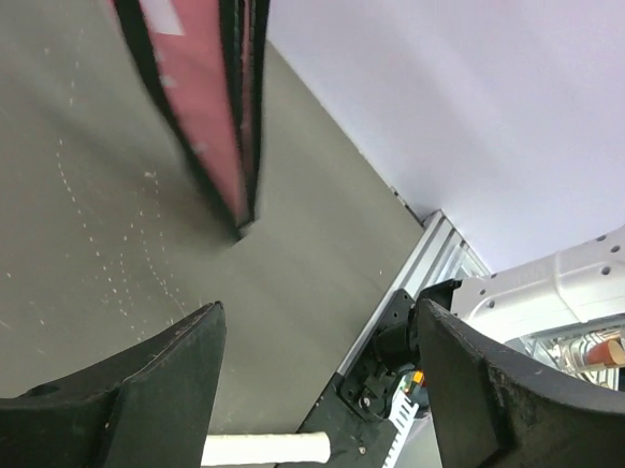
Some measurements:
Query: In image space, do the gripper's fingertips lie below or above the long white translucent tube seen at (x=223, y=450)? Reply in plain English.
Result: The gripper's fingertips appear above the long white translucent tube seen at (x=223, y=450) in the photo.
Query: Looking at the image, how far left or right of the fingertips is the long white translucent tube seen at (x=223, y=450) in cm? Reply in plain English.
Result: To be in line with the long white translucent tube, the fingertips should slide 8.6 centimetres left.
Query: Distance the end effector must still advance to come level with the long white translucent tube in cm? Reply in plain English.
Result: The axial distance from the jaws to the long white translucent tube is 2.9 centimetres.
